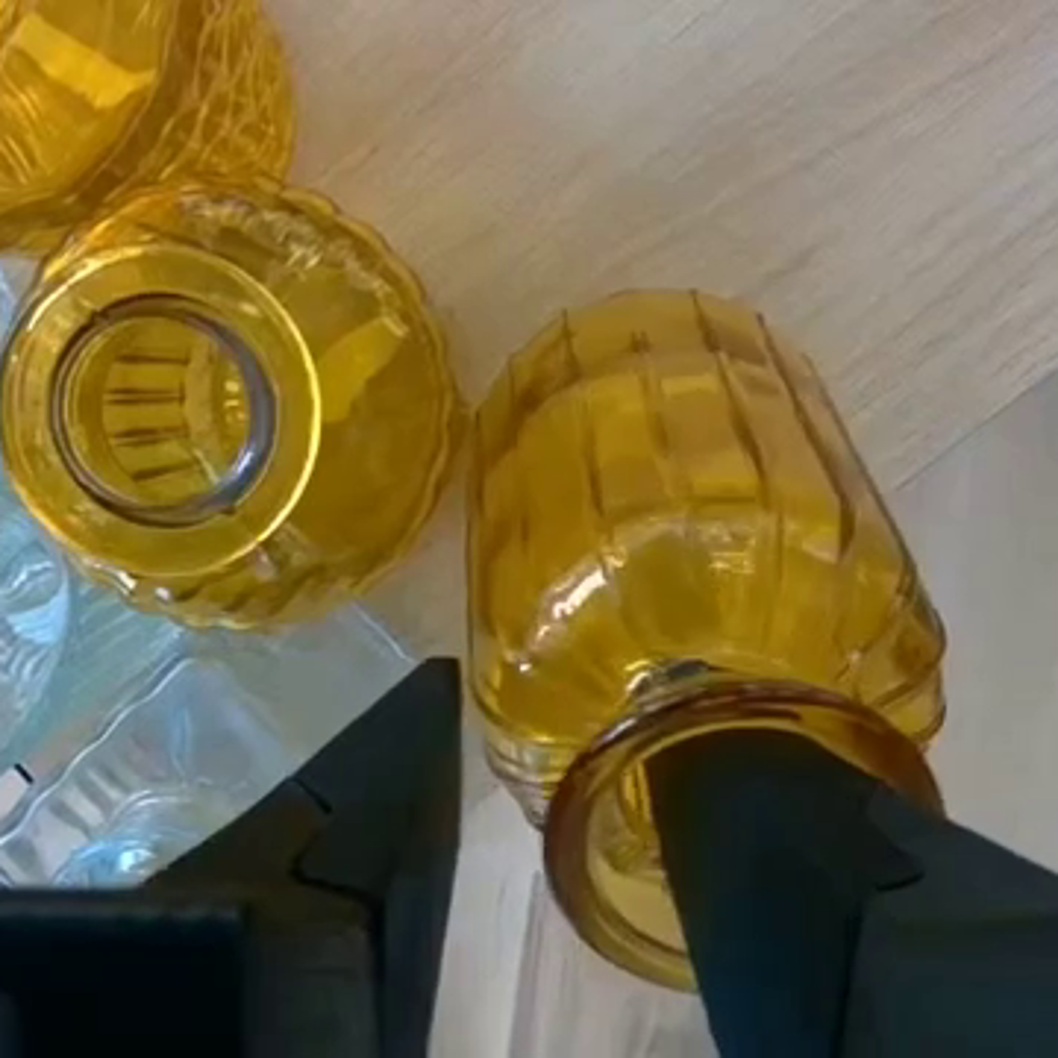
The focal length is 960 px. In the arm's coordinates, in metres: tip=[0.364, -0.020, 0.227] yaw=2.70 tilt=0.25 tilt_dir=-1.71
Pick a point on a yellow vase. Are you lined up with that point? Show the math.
Yellow vase: pixel (695, 636)
Where the gripper would land: (567, 702)
Offset right in the image ≈ 0.013 m
Offset up in the image ≈ 0.010 m
Image right, in the arm's axes = (cos(yaw), sin(yaw)) = (cos(2.70), sin(2.70)) = (-0.904, 0.427)
Image up, in the arm's axes = (-sin(yaw), cos(yaw)) = (-0.427, -0.904)
Move = offset right · image right + offset up · image up = 0.013 · (-0.904, 0.427) + 0.010 · (-0.427, -0.904) = (-0.016, -0.003) m
New position = tip + move = (0.364, -0.020) + (-0.016, -0.003) = (0.348, -0.023) m
Distance to move = √((-0.016)² + (-0.003)²) = 0.016 m
Lined up (within 0.02 m)? 0.016 < 0.02, so yes
